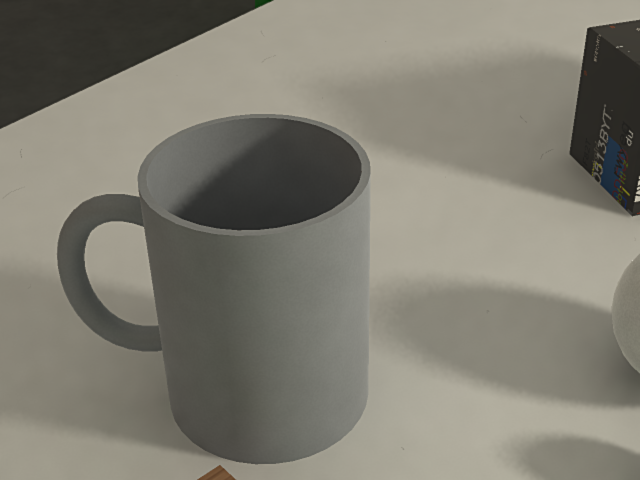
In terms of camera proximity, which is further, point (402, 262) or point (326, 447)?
point (402, 262)

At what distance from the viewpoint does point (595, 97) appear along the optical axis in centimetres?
50.5

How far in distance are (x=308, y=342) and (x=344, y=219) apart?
0.046m

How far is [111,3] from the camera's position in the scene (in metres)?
2.311

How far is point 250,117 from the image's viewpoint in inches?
14.58

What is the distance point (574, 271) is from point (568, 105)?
16.3 centimetres

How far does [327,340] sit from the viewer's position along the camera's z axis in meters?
0.343

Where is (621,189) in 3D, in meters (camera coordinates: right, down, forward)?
(0.149, -0.025, 0.497)

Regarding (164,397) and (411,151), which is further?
(411,151)

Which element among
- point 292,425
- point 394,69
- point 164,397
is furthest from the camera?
point 394,69

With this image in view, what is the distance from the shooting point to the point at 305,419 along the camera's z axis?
359 millimetres

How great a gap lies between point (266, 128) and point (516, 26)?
0.361 meters

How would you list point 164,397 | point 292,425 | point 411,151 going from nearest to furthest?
point 292,425
point 164,397
point 411,151

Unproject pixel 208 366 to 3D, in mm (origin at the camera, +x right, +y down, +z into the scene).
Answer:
(-38, 43, 345)

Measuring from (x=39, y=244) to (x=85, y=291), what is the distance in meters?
0.121

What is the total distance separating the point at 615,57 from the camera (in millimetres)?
480

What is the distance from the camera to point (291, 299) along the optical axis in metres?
0.325

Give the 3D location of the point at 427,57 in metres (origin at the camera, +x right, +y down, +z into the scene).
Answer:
(0.069, -0.117, 0.646)

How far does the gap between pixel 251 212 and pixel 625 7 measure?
0.423 m

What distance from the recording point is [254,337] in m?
0.332

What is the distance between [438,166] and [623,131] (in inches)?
3.88

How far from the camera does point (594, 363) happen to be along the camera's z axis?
1.338 ft
